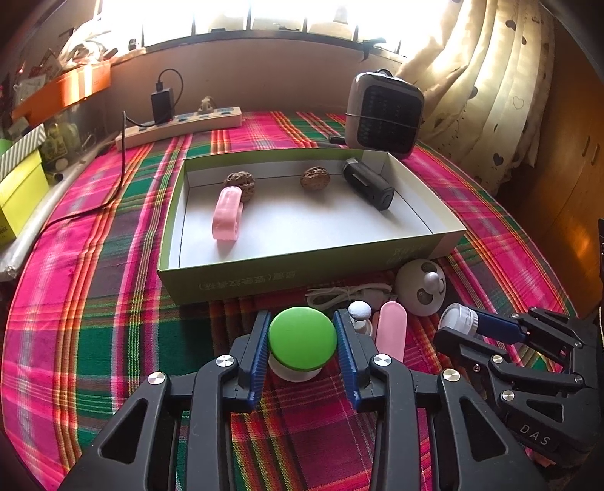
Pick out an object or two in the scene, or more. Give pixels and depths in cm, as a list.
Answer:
- pink clip (225, 213): 16.4 cm
- black cylinder (368, 184): 22.0 cm
- grey fan heater (385, 113): 27.2 cm
- green-capped knob (302, 342): 10.1 cm
- power strip (181, 127): 33.0 cm
- open green box (264, 280): 13.7 cm

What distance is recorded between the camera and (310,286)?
0.157 meters

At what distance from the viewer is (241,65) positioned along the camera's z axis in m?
0.408

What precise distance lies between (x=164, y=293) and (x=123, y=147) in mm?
170

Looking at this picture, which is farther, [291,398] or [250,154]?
[250,154]

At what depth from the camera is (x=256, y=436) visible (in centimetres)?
9.3

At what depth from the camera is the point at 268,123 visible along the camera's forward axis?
39.6cm

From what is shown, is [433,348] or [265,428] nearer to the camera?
[265,428]

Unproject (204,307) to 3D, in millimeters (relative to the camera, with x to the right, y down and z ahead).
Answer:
(-63, 33, 139)

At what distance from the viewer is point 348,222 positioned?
0.683 feet

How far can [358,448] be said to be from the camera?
0.299 feet

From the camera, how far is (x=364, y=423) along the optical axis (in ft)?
0.333

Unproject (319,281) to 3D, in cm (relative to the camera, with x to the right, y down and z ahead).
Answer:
(1.2, 1.7, 15.7)

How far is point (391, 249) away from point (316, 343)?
0.088 metres

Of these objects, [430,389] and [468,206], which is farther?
[468,206]

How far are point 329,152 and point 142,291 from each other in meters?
0.227

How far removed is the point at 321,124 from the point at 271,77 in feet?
0.683

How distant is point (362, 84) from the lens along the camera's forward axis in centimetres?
24.8
